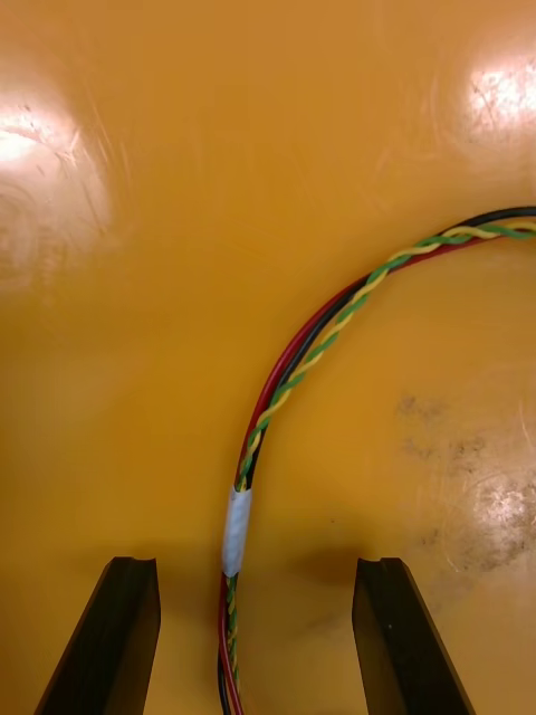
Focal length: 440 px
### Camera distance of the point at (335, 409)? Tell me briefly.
The camera is 10 cm from the point at (335, 409).

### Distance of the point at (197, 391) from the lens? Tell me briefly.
Approximately 9 cm.

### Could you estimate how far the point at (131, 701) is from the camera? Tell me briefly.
8 cm, roughly.

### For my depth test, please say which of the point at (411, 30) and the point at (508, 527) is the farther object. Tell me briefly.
The point at (508, 527) is the farther one.

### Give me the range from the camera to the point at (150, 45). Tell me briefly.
8 cm.

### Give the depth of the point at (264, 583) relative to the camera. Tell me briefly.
Somewhere near 11 cm.

